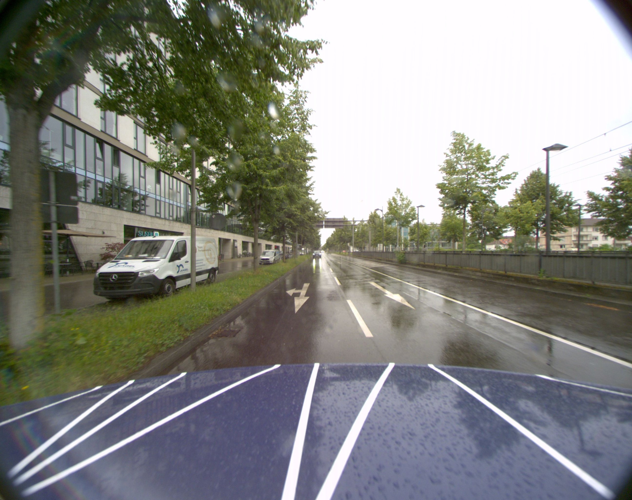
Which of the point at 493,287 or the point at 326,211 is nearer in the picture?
the point at 493,287

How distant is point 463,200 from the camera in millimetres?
11413

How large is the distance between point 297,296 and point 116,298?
5.46 meters

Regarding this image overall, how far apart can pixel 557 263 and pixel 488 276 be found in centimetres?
281

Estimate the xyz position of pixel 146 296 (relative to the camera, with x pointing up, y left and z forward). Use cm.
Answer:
(-135, 525, 684)

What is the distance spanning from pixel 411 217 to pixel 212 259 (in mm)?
18370

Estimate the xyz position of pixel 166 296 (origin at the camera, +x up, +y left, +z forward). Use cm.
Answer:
(-148, 514, 755)

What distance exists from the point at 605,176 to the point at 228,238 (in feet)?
159

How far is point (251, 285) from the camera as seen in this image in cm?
947

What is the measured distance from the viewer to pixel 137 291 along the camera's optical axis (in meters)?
6.74

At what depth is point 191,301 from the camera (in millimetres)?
6079

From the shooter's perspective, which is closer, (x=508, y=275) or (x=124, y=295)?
(x=124, y=295)

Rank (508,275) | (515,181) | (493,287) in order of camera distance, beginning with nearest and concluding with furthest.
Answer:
(493,287), (508,275), (515,181)

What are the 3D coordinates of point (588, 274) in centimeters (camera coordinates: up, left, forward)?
(-63, -766, 627)

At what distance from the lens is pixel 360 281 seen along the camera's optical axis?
11.3m

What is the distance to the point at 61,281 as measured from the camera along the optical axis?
11.9m

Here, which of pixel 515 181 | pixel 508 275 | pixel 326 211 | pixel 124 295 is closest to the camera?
pixel 124 295

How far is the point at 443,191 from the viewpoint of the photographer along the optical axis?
12958mm

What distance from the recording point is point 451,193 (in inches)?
455

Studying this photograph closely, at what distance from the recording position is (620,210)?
72.2ft

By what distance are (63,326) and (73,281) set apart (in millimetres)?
12779

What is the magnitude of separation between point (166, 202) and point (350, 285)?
2379cm

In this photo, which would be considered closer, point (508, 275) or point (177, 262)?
point (177, 262)
